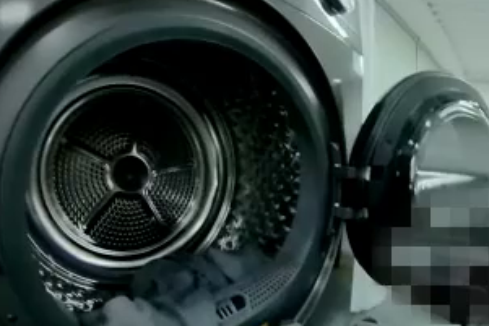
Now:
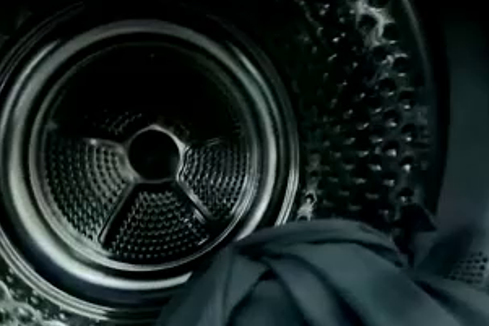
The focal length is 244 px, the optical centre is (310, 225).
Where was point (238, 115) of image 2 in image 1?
[192, 152]
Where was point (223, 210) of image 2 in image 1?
[172, 219]
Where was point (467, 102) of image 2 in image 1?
[304, 182]
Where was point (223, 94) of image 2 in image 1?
[184, 136]
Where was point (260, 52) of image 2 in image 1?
[214, 111]
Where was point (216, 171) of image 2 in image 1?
[172, 190]
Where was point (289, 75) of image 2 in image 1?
[234, 130]
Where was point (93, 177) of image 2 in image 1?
[86, 183]
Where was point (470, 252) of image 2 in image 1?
[294, 260]
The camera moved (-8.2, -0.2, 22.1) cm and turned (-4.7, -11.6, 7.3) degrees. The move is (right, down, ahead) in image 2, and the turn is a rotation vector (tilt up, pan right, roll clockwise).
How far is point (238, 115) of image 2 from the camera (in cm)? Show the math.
In image 1: (192, 152)
Lens distortion: too large to triangulate
Estimated depth ≈ 47.5 cm
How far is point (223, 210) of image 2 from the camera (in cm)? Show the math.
In image 1: (172, 219)
Lens distortion: too large to triangulate
Estimated depth ≈ 48.9 cm
